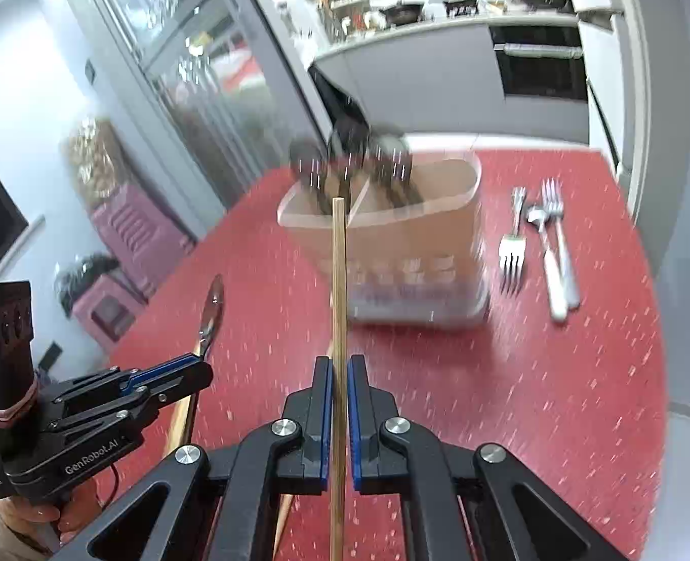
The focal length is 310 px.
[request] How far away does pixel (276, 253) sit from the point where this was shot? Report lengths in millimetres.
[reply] 452 mm
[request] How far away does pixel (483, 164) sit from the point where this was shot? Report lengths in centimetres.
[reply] 43.2 cm
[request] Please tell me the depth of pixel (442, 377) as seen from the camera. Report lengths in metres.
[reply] 0.232 m
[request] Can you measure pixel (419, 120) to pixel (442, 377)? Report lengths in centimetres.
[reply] 207.5 cm
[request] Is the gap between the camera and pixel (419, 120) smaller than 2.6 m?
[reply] Yep
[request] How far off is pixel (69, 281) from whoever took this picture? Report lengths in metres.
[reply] 1.066 m
